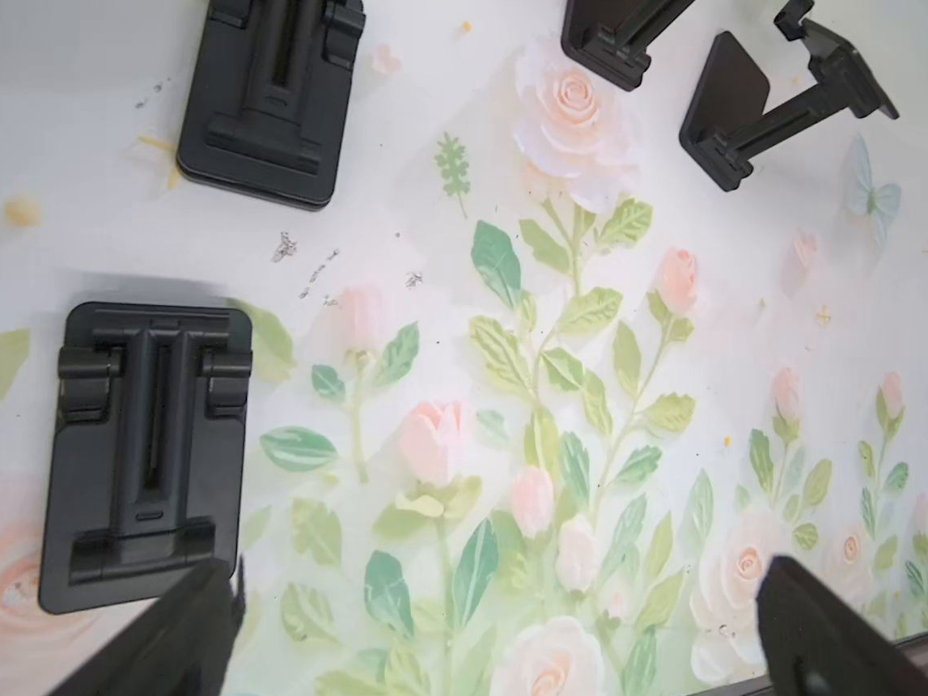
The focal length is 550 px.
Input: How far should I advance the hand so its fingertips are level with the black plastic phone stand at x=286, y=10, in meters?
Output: 0.225
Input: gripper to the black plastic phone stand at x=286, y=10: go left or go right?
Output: left
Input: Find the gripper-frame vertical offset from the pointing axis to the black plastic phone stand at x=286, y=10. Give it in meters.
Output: up by 0.079
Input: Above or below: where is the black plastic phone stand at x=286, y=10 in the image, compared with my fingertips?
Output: above
